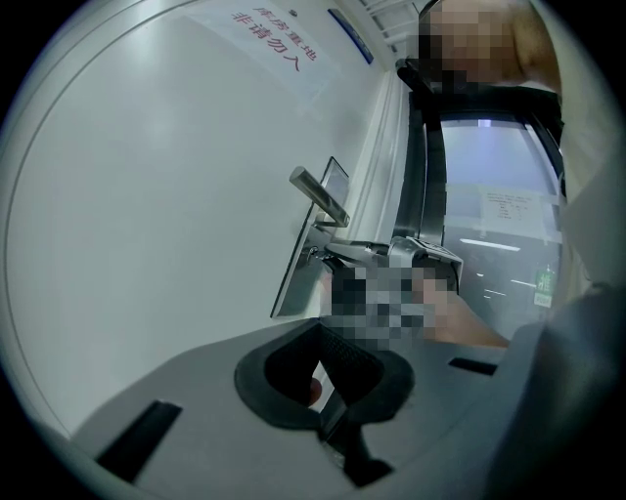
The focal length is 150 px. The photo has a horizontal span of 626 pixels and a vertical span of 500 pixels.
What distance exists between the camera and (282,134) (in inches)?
7.80

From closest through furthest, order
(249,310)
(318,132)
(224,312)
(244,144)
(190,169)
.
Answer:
(190,169) < (244,144) < (224,312) < (249,310) < (318,132)

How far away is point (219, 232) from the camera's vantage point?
0.556ft

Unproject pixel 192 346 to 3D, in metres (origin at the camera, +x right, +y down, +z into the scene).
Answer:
(-0.176, 0.141, 0.154)

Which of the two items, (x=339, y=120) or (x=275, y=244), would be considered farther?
(x=339, y=120)

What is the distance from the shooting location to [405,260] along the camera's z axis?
5.87 inches

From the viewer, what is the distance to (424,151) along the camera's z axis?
22.75 inches

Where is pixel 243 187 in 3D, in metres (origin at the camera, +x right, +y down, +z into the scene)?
(-0.096, -0.082, 0.179)

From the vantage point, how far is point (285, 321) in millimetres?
265

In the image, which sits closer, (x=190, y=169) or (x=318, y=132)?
(x=190, y=169)

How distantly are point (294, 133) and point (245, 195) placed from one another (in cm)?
14.1

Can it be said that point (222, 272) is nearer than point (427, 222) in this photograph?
Yes

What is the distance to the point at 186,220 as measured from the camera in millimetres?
139

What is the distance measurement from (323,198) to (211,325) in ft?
0.794

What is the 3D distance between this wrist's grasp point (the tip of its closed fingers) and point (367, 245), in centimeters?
12.5

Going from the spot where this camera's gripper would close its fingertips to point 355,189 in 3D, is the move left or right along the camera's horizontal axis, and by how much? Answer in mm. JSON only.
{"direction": "right", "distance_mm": 89}

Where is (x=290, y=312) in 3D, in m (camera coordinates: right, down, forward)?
(-0.044, 0.120, 0.265)

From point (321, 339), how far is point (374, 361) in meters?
0.045

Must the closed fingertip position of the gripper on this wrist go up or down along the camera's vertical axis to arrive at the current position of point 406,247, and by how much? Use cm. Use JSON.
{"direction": "up", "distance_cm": 5.5}

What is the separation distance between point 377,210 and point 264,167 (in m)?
0.283

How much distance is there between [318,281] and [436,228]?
0.581 meters

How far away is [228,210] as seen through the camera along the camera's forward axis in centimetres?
17.2

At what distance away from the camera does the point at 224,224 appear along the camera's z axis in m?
0.172

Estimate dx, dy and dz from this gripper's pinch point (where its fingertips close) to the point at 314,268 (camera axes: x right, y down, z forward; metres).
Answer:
(-0.007, -0.016, 0.174)

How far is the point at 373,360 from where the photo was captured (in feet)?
0.197

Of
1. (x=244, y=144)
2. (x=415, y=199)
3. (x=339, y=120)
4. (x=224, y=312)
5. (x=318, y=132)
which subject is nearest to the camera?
(x=244, y=144)

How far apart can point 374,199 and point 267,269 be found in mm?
299
